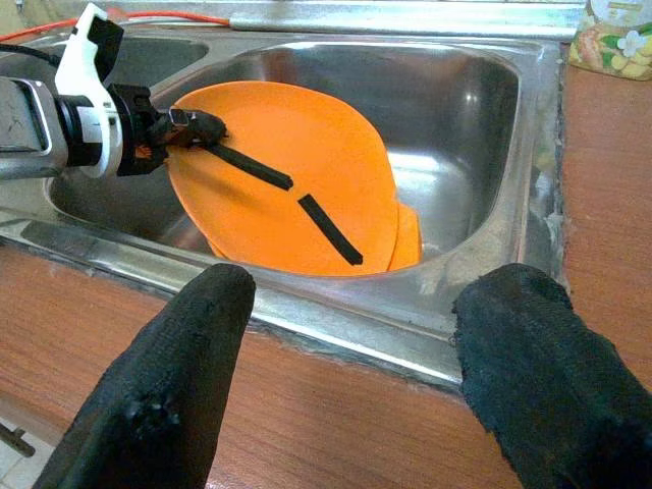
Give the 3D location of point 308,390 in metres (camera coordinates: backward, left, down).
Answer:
(-0.153, 0.006, 0.057)

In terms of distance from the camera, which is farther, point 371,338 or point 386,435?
point 371,338

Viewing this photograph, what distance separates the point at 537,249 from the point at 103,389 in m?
0.20

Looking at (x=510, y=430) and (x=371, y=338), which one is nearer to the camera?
(x=510, y=430)

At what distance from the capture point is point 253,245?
304mm

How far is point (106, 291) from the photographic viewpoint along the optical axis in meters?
0.20

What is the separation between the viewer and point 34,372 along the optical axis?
0.564 feet

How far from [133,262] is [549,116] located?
0.995 feet

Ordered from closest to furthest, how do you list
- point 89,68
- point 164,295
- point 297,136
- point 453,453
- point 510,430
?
point 510,430 → point 453,453 → point 164,295 → point 89,68 → point 297,136

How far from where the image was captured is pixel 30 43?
0.64 m

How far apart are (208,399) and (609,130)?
0.33 metres

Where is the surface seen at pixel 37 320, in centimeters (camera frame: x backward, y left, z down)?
(-19.2, 13.5, 3.8)

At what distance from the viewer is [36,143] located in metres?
0.24

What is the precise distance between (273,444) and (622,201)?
0.23 meters

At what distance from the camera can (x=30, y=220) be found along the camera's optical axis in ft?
0.81

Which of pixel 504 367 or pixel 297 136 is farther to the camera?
pixel 297 136

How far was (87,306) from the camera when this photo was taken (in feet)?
0.64

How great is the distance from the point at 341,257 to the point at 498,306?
238mm

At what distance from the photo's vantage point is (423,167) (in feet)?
1.70

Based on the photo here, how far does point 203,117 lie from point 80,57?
0.296ft

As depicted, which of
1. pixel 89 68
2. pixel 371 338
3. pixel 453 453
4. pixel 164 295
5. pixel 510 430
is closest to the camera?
pixel 510 430

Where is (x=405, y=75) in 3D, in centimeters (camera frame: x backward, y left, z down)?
(-47.8, -9.4, -19.1)

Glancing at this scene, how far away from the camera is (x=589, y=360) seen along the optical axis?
0.06 metres
